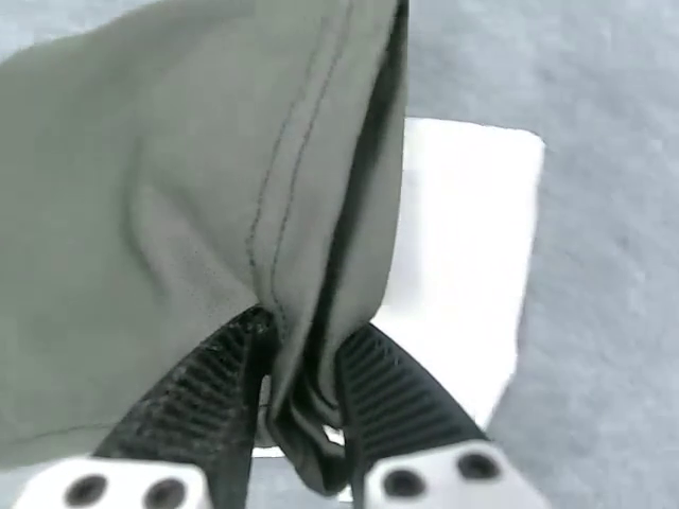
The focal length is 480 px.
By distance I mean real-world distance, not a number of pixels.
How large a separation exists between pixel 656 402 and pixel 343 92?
251 mm

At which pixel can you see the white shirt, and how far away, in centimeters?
(468, 243), 19.2 centimeters

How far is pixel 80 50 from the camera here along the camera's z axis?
180mm

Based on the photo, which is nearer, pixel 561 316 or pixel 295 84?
pixel 295 84

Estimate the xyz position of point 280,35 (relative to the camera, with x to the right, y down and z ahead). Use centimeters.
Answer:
(-1.9, -7.4, 16.9)

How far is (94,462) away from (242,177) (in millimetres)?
106

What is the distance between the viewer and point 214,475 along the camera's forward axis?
0.079 m

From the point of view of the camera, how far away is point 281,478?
0.771ft

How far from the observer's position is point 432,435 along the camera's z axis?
87 mm

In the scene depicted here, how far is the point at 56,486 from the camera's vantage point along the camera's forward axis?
0.072 meters

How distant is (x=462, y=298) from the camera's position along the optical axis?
0.649ft

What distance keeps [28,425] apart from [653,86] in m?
0.330

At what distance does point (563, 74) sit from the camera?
25.0 cm

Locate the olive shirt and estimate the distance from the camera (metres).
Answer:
[191,213], 0.167 metres

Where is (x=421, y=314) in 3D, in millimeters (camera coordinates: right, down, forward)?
(36, 28, 200)

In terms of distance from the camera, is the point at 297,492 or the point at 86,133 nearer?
the point at 86,133

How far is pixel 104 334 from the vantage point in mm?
173

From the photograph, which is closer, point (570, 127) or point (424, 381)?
point (424, 381)

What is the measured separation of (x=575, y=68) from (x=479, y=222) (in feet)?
0.401
